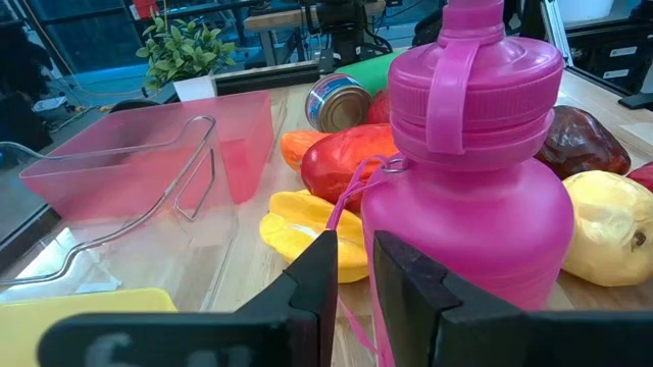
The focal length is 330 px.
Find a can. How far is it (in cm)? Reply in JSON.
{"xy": [339, 101], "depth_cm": 40.8}
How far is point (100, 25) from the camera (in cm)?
428.4
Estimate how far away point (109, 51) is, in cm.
444.1
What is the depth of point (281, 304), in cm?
6.0
